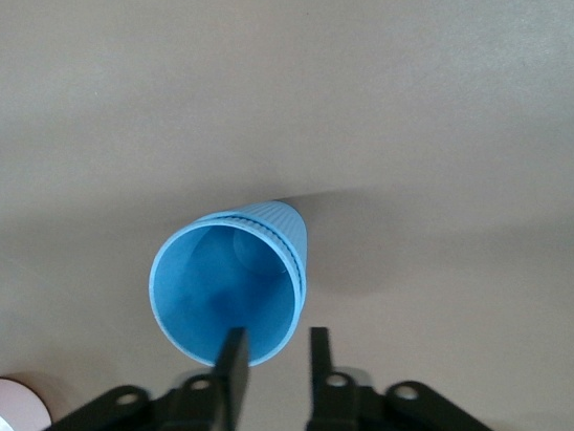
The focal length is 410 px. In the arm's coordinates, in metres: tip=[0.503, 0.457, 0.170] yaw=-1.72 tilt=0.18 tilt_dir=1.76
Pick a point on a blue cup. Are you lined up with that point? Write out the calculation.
Blue cup: pixel (230, 271)
Where the gripper would land: (299, 298)
Gap right in the picture: about -0.067 m
Gap up in the picture: about -0.016 m (as if seen from straight overhead; perspective puts the point's pixel above the landing spot)
Picture right, in the arm's axes = (cos(yaw), sin(yaw)) = (cos(-1.72), sin(-1.72)) = (-0.149, -0.989)
Picture up, in the arm's axes = (-sin(yaw), cos(yaw)) = (0.989, -0.149)
Move = gap right * picture right + gap up * picture up = -0.067 * (-0.149, -0.989) + (-0.016) * (0.989, -0.149) = (-0.006, 0.069) m
Goal = tip + move = (0.503, 0.457) + (-0.006, 0.069) = (0.497, 0.526) m
Length of the move = sqrt((-0.006)^2 + 0.069^2) = 0.069 m
Lined up (within 0.02 m)? 0.069 >= 0.02, so no
